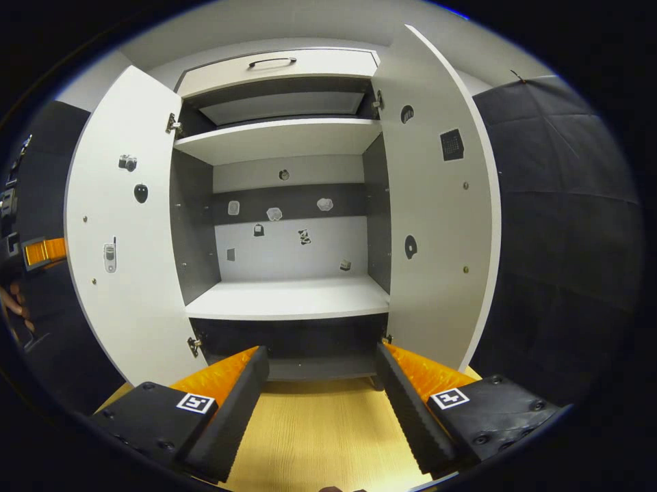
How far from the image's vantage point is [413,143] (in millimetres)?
276

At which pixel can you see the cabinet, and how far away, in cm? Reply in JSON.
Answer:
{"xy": [289, 301], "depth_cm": 47.2}

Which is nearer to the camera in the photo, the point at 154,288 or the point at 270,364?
the point at 154,288

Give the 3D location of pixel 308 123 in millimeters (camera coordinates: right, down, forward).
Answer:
(-38, -301, 403)

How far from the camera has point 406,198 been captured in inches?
13.12

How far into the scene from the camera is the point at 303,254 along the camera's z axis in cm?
66.0

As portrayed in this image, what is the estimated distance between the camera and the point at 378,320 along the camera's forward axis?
19.73 inches

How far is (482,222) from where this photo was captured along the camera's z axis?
0.167 m

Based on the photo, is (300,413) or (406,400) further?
(300,413)

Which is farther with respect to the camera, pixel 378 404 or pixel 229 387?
pixel 378 404

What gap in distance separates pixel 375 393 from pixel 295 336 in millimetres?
311

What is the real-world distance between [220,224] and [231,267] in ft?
0.523

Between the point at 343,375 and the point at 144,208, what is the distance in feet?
1.956

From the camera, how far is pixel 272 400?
42.7 centimetres

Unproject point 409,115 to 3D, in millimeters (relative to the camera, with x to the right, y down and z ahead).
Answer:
(127, -227, 263)

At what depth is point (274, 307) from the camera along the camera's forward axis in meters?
0.435

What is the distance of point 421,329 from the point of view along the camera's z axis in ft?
0.938

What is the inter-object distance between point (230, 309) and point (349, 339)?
358 mm
